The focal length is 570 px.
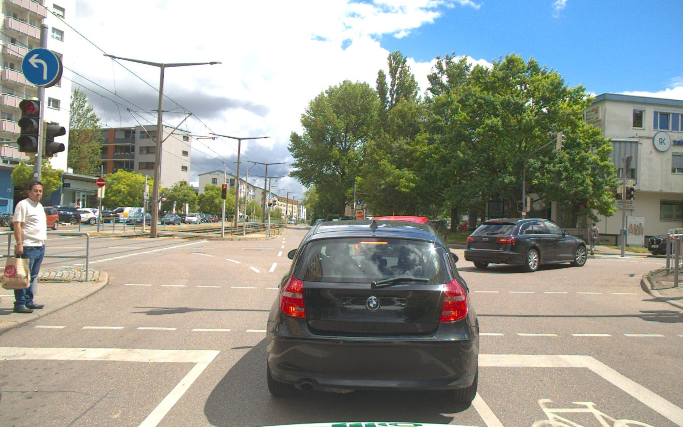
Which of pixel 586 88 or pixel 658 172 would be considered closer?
pixel 586 88

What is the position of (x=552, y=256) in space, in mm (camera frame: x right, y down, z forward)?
(5984, 1286, 16758)

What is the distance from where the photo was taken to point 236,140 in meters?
62.8

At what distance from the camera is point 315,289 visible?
421 centimetres

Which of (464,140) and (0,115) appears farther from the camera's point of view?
(0,115)

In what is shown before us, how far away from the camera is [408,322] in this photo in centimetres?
401

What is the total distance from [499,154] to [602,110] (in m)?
12.2

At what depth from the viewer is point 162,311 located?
28.1 ft

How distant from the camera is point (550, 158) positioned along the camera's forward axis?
1388 inches

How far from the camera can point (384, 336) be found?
408 centimetres

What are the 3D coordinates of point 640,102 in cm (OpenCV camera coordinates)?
(2193, -767, 4288)

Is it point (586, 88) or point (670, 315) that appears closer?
point (670, 315)

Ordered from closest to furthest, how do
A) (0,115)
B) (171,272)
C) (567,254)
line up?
1. (171,272)
2. (567,254)
3. (0,115)

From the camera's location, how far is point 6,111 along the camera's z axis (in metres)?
65.5

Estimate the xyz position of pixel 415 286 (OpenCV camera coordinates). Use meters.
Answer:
(0.50, 0.53, 4.16)

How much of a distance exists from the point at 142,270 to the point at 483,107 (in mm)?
30209

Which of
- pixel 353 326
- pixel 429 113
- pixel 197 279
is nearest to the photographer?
pixel 353 326

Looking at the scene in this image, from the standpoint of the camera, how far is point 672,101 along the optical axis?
43.2m

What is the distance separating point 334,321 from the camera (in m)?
4.12

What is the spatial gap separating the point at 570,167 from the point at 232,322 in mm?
33470

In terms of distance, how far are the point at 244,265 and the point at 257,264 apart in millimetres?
644

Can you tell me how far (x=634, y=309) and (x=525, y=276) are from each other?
5.21m

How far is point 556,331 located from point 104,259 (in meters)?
14.5
